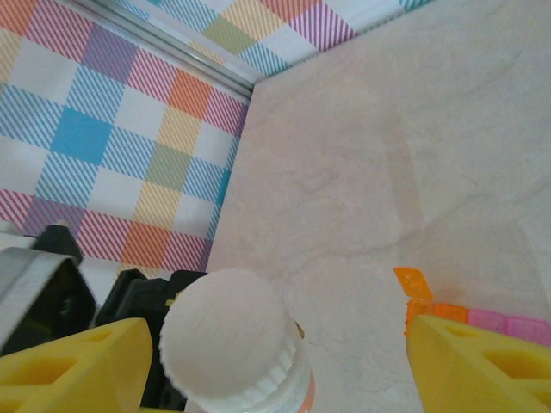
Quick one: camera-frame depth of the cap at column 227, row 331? 10.3 cm
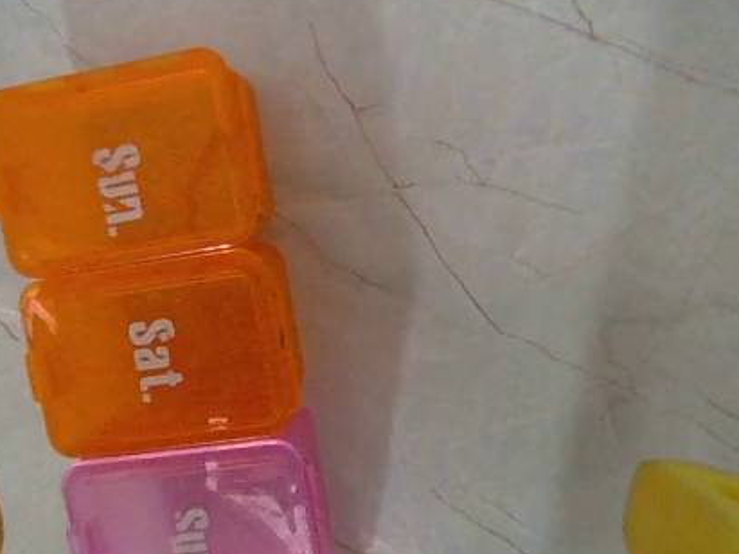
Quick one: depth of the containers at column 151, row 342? 10.3 cm
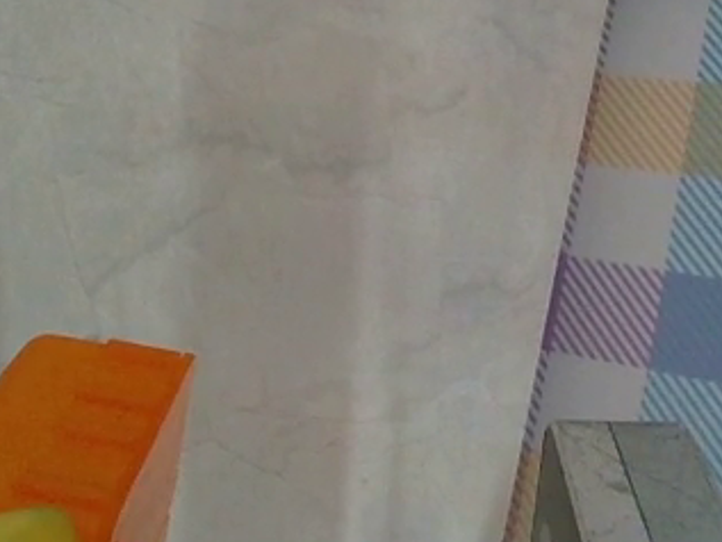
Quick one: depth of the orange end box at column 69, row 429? 11.3 cm
